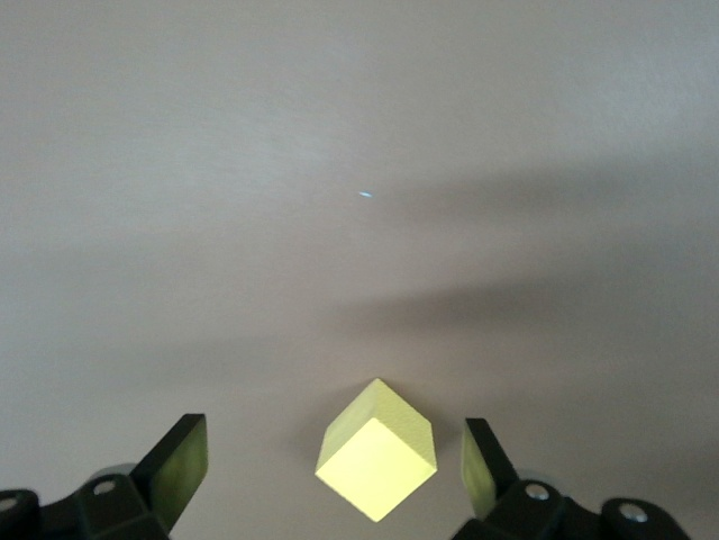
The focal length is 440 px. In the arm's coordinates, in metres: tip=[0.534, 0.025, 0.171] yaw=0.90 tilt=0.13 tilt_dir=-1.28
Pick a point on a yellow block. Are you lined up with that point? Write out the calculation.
Yellow block: pixel (375, 464)
Spot straight below the gripper: (367, 309)
Error right in the picture ≈ 0.008 m
Error up in the picture ≈ -0.095 m
Picture right, in the arm's axes = (cos(yaw), sin(yaw)) = (cos(0.90), sin(0.90)) = (0.622, 0.783)
Picture up, in the arm's axes = (-sin(yaw), cos(yaw)) = (-0.783, 0.622)
Move = error right × picture right + error up × picture up = 0.008 × (0.622, 0.783) + (-0.095) × (-0.783, 0.622) = (0.079, -0.053) m
Target = tip + move = (0.534, 0.025) + (0.079, -0.053) = (0.613, -0.028) m
Length of the move = √(0.079² + (-0.053)²) = 0.095 m
Lined up (within 0.02 m)? 0.095 ≥ 0.02, so no
